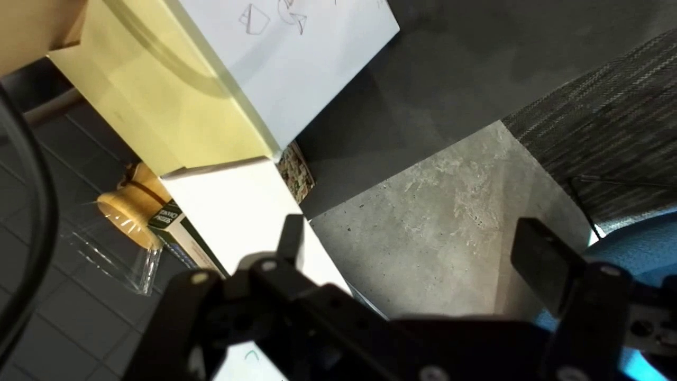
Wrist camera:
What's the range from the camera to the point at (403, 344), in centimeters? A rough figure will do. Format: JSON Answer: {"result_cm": 8}
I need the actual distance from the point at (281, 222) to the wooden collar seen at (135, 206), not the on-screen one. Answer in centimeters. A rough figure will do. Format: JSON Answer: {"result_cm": 27}
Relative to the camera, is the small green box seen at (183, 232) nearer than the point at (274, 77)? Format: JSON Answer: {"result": false}
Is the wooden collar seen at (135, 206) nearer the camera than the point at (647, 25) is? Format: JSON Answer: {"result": false}
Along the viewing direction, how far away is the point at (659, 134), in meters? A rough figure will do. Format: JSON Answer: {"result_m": 1.10}
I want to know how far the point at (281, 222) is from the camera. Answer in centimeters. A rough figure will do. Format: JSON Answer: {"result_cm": 23}
